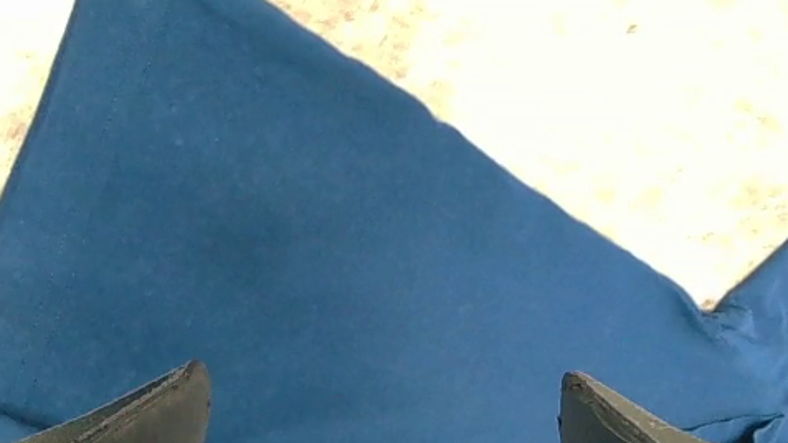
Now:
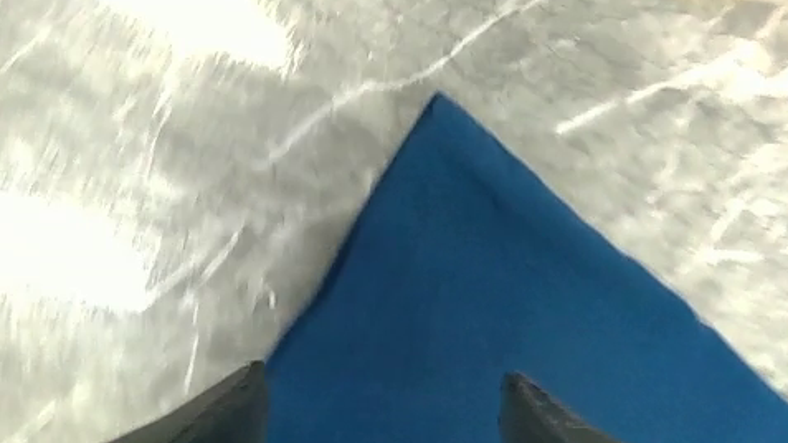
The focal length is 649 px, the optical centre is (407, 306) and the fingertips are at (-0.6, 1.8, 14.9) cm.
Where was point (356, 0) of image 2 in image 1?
out of view
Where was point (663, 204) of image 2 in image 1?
[379, 8]
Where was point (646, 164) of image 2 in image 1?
out of view
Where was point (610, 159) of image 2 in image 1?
out of view
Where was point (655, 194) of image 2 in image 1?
out of view
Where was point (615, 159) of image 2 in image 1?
out of view
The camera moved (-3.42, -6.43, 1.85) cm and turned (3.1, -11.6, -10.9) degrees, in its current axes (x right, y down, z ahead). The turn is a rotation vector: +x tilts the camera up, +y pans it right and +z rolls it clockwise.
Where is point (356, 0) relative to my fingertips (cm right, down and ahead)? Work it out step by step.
Match in image 1: out of view, so can't triangulate
Estimated depth ~ 19.8 cm
Right of the camera = (x - centre x) * depth / focal length = (356 - 407) * 19.8 / 649 = -1.6 cm
Down from the camera = (y - centre y) * depth / focal length = (0 - 306) * 19.8 / 649 = -9.3 cm
Offset = (right, down, depth) - fingertips = (-1.6, -9.3, 19.8) - (-0.6, 1.8, 14.9) = (-1.0, -11.1, 4.9) cm
Would closing now pinch that exact spot? no
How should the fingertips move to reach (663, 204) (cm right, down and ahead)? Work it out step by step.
Match in image 1: (379, 8)
Lens distortion: small
Without the rotation = (379, 8) rotated by (-3.1, 11.6, 10.9) degrees = (564, 56)
Parallax in y = 56 - 204 = -148 px
Pixels from centre = 56 - 306 = -250 px
Depth = (focal length * move down - pixels from centre * move ahead) / parallax = (649 * (-6.43) - (-250) * 1.85) / (-148) = (-4173.07 - (-462.5)) / (-148) = -3710.57 / (-148) = 25.1 cm
Right of the camera = (x - centre x) * depth / focal length = (663 - 407) * 25.1 / 649 = 9.9 cm
Down from the camera = (y - centre y) * depth / focal length = (204 - 306) * 25.1 / 649 = -3.9 cm
Offset = (right, down, depth) - fingertips = (9.9, -3.9, 25.1) - (-0.6, 1.8, 14.9) = (10.5, -5.7, 10.2) cm
Would closing now pinch that exact spot? no
